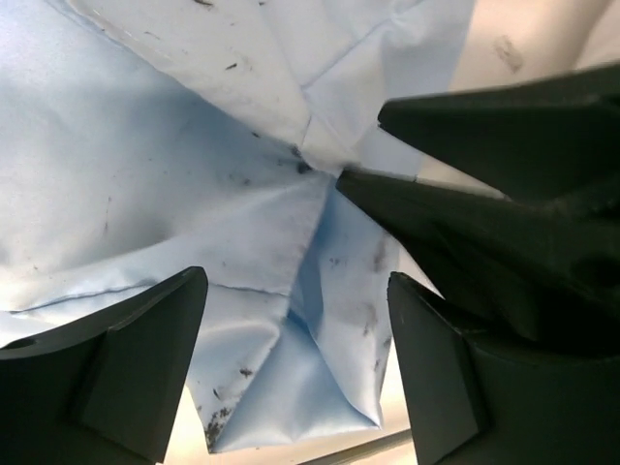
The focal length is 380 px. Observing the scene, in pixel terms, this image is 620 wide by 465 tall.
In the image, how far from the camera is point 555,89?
0.099m

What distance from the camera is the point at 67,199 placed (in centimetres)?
17.4

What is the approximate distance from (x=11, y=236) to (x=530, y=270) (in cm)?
20.1

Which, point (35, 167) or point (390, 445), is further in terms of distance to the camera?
point (390, 445)

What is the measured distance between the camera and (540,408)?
0.053m

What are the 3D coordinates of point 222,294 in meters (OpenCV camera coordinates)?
(-0.048, 0.032, 0.209)

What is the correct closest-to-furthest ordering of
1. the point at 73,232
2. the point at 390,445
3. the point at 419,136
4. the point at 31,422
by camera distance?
the point at 31,422, the point at 419,136, the point at 73,232, the point at 390,445

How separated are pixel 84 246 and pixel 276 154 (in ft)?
0.340

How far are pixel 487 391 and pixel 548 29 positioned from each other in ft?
0.870

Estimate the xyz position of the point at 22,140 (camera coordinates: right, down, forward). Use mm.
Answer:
(-120, -40, 157)

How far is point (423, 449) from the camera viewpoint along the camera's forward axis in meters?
0.103

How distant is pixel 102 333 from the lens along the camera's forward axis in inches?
3.17

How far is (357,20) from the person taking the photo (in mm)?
185

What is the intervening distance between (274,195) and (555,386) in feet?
0.535

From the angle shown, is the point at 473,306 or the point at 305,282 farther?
the point at 305,282

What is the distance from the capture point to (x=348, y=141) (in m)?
0.212

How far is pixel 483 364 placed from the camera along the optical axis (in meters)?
0.068

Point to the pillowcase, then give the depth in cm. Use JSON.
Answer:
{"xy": [292, 388], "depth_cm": 22.8}
